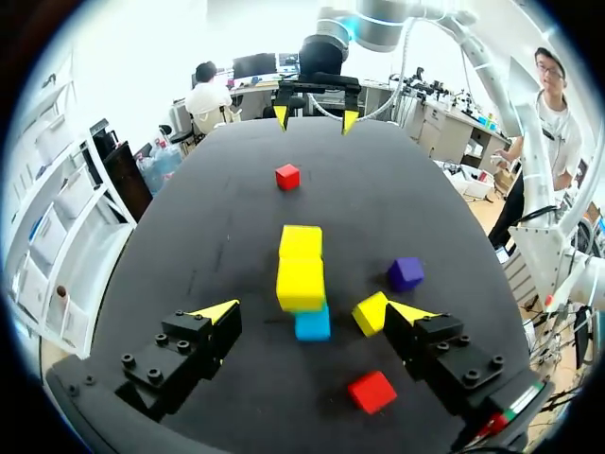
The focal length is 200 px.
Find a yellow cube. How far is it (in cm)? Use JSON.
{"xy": [301, 292], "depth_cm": 12.6}
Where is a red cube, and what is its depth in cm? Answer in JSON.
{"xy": [288, 175], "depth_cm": 32.2}
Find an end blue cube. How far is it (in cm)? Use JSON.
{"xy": [312, 325], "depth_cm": 16.4}
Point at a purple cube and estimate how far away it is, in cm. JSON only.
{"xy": [406, 273], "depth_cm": 20.0}
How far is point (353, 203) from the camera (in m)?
0.320
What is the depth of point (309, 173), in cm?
37.8
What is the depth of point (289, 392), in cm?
14.4
